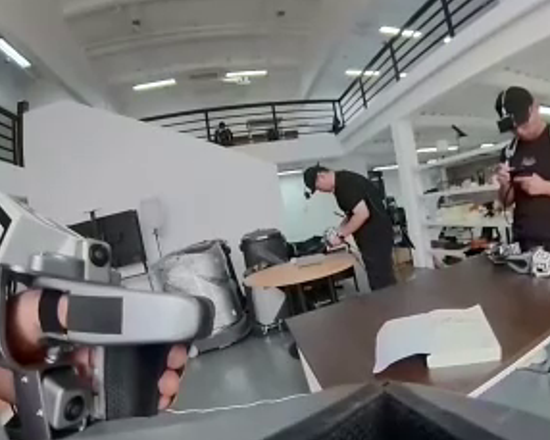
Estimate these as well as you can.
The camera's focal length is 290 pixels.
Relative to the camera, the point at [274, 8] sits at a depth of 606 centimetres.
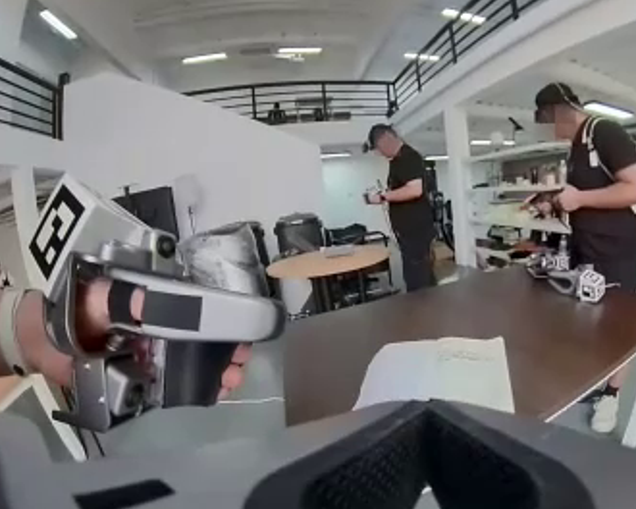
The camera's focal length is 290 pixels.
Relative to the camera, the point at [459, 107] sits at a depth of 345 centimetres.
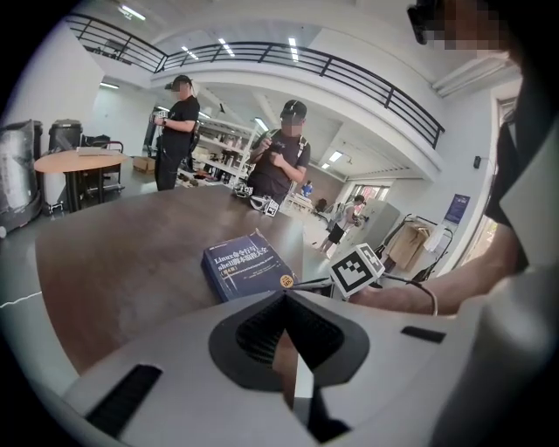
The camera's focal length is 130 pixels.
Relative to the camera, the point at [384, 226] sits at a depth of 236 centimetres.
